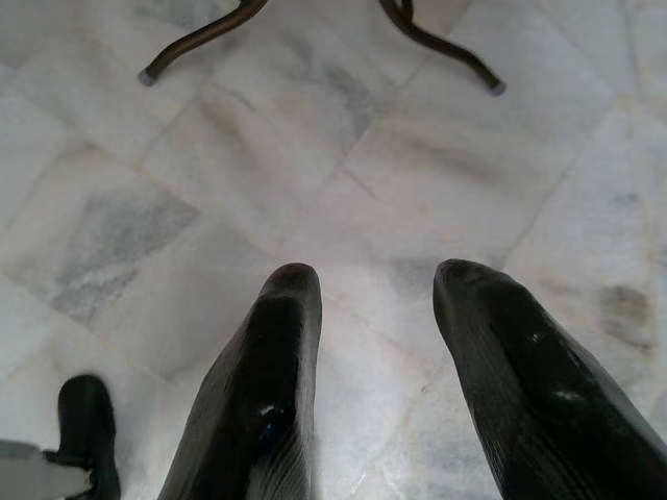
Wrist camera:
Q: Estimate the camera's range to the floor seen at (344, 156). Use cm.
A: Roughly 73.1 cm
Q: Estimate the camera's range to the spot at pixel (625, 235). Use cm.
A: Roughly 74.6 cm
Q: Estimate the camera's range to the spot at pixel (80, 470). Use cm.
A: Roughly 52.6 cm
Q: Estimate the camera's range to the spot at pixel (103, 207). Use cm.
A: Roughly 68.4 cm
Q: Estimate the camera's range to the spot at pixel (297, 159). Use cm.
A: Roughly 72.4 cm
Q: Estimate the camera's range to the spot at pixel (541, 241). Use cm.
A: Roughly 73.1 cm
